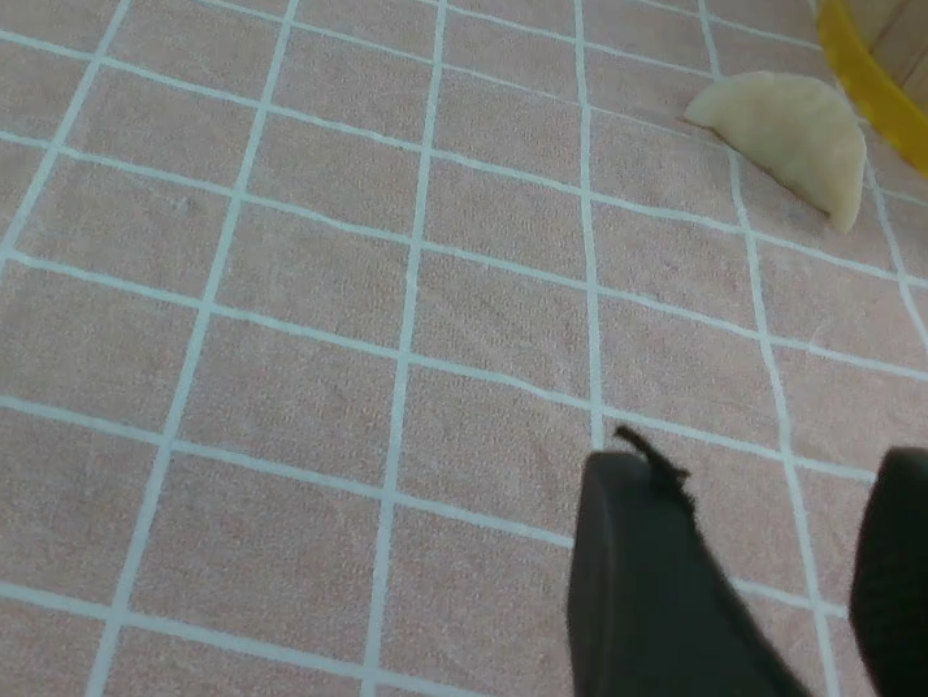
What is the distance between the camera and the dumpling (centimetres)? A rough figure will do. Spell it out.
Answer:
thirty-eight centimetres
Hey, how wide's the dumpling (centimetres)? A rough figure will do. Spell it out.
Answer:
six centimetres
